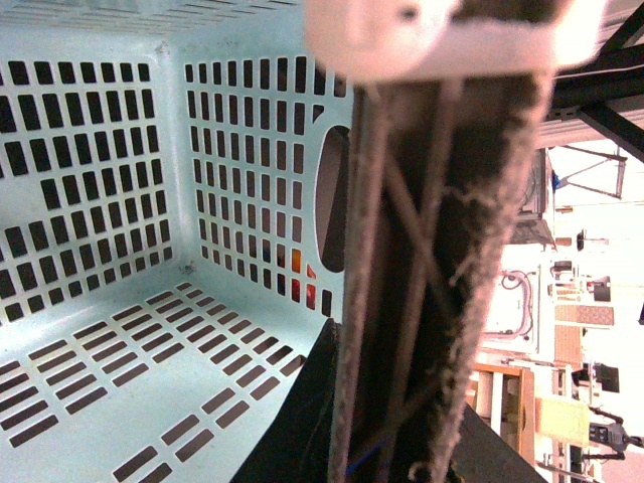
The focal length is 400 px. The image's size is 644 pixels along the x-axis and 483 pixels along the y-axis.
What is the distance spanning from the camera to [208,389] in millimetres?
277

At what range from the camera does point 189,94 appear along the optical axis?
31.6cm

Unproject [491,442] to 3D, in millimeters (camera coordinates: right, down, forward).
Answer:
(30, 35, 71)

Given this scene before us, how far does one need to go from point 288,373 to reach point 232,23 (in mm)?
244

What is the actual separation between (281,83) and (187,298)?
207 millimetres

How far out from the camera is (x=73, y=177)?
289 mm

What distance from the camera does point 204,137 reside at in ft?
1.058

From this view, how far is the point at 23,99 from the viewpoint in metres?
0.252

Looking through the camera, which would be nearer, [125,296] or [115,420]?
[115,420]

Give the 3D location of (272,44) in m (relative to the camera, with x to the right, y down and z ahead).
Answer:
(-0.032, -0.129, 0.255)

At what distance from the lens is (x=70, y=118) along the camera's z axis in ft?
0.902

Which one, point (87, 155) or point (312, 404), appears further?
point (87, 155)

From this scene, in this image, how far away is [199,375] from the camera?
0.286 meters

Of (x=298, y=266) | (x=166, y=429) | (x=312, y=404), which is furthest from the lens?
(x=298, y=266)

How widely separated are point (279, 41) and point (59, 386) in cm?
27.0

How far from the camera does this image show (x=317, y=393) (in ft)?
0.254

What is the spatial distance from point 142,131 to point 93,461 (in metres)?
0.232

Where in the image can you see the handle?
(429,30)
